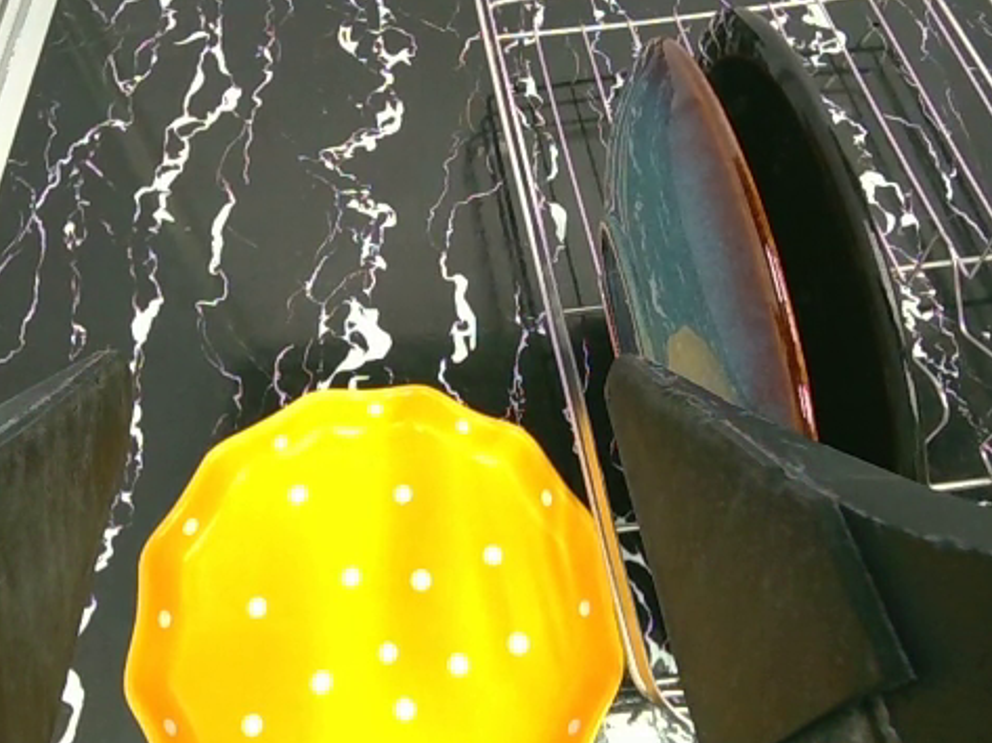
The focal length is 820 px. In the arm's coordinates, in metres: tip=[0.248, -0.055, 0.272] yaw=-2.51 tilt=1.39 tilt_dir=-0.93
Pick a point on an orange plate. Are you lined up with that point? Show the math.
Orange plate: at (372, 580)
Spot straight below the gripper: (417, 584)
Error right in the image ≈ -0.019 m
Error up in the image ≈ 0.001 m
Image right, in the arm's axes = (cos(yaw), sin(yaw)) = (cos(-2.51), sin(-2.51)) = (-0.807, -0.590)
Image up, in the arm's axes = (-sin(yaw), cos(yaw)) = (0.590, -0.807)
Move = error right × image right + error up × image up = -0.019 × (-0.807, -0.590) + 0.001 × (0.590, -0.807) = (0.016, 0.010) m
New position = tip + move = (0.248, -0.055) + (0.016, 0.010) = (0.264, -0.045) m
Distance to move = √(0.016² + 0.010²) = 0.019 m
Lined up (within 0.02 m)? 0.019 < 0.02, so yes
